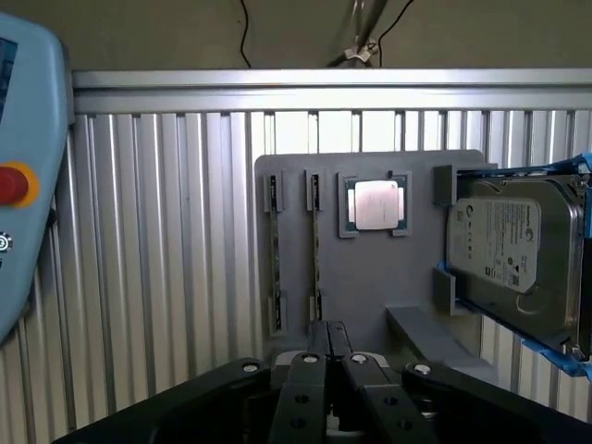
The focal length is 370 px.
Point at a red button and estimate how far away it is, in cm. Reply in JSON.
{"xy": [14, 185], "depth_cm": 27.2}
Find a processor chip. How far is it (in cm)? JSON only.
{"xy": [375, 204], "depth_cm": 31.5}
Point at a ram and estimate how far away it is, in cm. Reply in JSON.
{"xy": [314, 251], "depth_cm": 32.7}
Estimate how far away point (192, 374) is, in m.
0.348
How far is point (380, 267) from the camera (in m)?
0.334
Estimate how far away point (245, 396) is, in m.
0.097
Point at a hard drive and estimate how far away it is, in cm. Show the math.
Pixel: (518, 251)
Opposite edges: (517, 175), (520, 334)
Size in the image = sqrt((520 - 517)^2 + (334 - 175)^2) = 159 px
Actual size: about 10.1 cm
Depth = focal length * actual size / size in the image = 370 * 10.1 / 159 = 23.5 cm
